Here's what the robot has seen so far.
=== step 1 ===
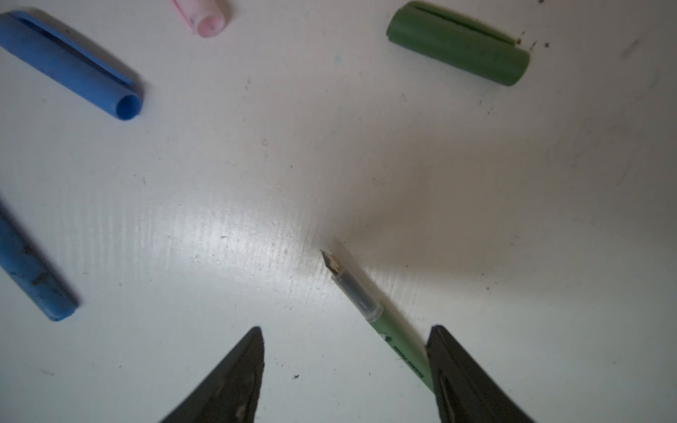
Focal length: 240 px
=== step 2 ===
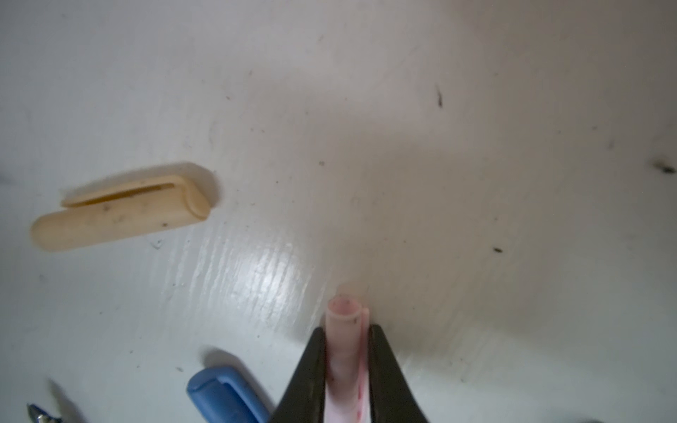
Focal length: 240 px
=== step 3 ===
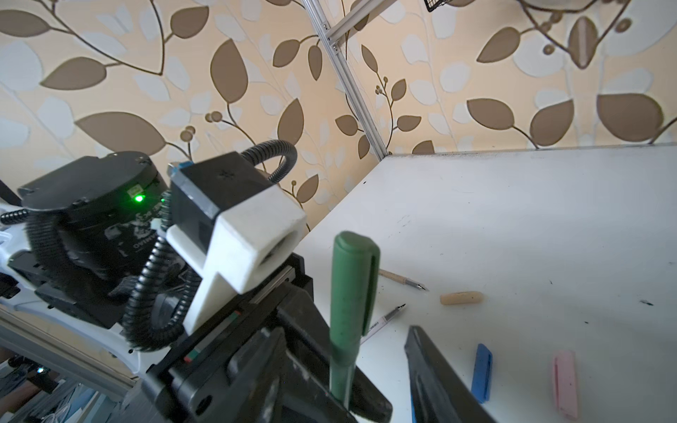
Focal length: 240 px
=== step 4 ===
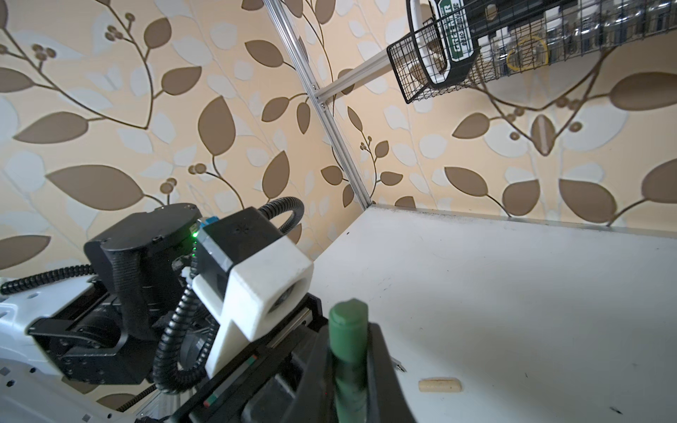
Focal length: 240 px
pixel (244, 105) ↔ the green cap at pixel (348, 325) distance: 77.0 centimetres
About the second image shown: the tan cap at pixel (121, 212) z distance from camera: 7.7 centimetres
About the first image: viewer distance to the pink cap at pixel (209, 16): 9.6 centimetres
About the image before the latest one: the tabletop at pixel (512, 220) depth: 41.5 centimetres
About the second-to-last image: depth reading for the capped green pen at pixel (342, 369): 10.2 centimetres
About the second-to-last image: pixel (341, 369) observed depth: 10.2 centimetres
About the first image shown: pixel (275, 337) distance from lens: 13.7 centimetres
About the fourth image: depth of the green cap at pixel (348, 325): 7.5 centimetres
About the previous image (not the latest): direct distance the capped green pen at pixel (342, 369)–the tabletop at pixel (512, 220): 43.0 centimetres
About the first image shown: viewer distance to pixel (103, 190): 11.6 centimetres
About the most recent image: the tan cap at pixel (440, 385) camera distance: 34.3 centimetres
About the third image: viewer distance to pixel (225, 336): 12.2 centimetres
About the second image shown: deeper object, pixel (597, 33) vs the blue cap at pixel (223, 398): the blue cap at pixel (223, 398)
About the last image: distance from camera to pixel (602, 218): 44.2 centimetres
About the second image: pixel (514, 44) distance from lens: 7.4 centimetres
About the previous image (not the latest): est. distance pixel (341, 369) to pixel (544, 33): 58.8 centimetres
